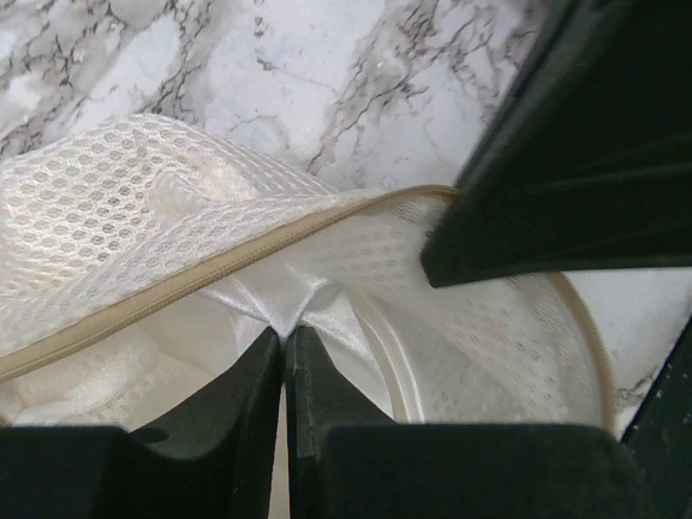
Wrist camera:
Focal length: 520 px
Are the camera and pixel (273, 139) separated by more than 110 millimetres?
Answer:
yep
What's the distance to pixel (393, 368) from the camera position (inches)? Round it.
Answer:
Pixel (393, 368) sits about 9 inches away.
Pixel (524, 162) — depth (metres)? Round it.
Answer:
It's roughly 0.12 metres from the lens.
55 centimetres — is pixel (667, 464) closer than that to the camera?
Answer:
yep
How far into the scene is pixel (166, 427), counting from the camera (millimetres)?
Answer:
Maybe 75 millimetres.
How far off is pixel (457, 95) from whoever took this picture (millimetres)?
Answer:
I'd estimate 274 millimetres.
